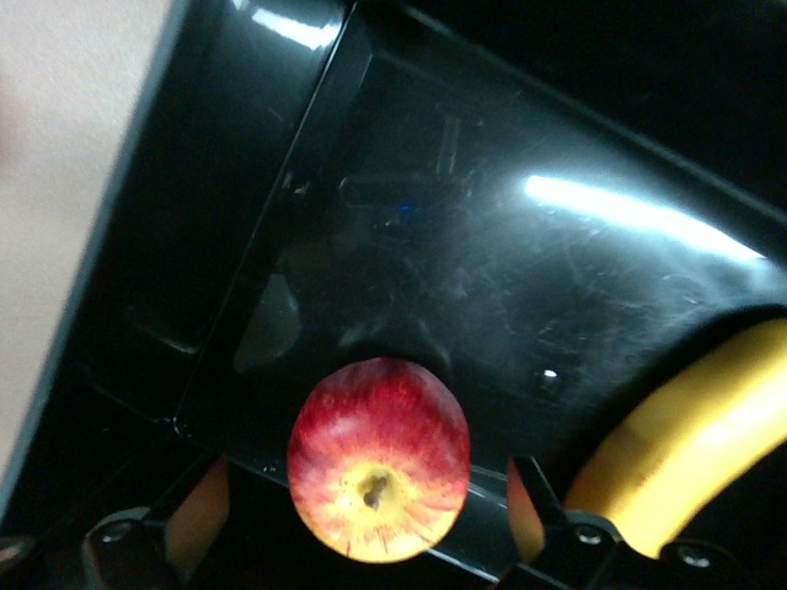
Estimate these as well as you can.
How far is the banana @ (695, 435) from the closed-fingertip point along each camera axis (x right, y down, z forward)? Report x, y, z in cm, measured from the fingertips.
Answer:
(12.7, -0.9, 2.0)
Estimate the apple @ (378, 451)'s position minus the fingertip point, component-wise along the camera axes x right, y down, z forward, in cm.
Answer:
(0.4, -1.2, -0.7)
